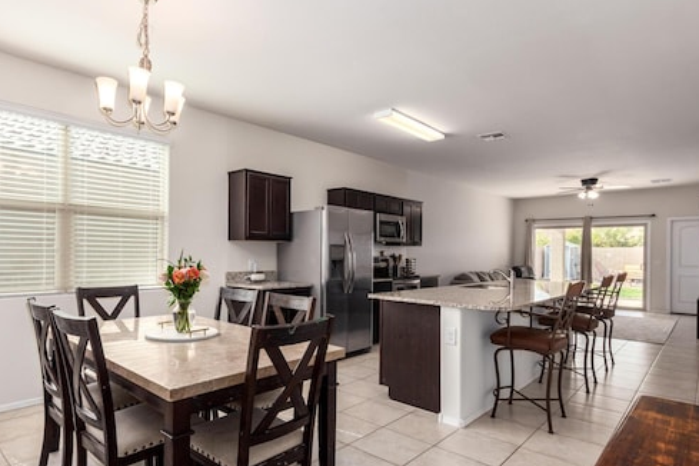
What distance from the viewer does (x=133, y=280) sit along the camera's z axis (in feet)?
12.9

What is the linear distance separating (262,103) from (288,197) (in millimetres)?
1183

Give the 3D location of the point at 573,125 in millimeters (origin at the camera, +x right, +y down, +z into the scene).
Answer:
(2484, -1195, 5202)

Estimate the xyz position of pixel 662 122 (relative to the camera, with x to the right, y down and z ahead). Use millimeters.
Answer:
(3351, -1181, 5117)

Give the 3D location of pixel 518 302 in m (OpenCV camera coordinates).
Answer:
(1.21, 0.51, 3.27)

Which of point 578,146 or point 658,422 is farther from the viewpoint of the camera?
point 578,146

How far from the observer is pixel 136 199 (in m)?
3.97

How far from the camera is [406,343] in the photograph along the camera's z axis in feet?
11.6

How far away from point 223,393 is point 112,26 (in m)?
2.55

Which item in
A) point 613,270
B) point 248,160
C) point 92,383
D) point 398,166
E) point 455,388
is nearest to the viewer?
point 92,383

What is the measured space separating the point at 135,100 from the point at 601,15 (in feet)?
9.29

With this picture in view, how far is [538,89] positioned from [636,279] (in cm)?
814

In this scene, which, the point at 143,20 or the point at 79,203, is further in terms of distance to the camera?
the point at 79,203

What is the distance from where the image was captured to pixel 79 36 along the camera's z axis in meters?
2.92

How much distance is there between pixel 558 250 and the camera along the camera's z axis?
453 inches

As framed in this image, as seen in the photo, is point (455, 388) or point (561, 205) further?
point (561, 205)

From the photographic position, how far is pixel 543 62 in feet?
11.7

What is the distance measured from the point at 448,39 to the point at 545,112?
6.81ft

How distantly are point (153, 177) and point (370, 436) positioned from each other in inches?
122

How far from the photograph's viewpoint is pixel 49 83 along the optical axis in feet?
11.0

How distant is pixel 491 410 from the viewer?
11.5ft

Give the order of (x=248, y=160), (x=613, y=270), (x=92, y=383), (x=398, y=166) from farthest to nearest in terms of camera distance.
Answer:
(x=613, y=270) > (x=398, y=166) > (x=248, y=160) > (x=92, y=383)

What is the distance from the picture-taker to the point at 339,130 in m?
5.34
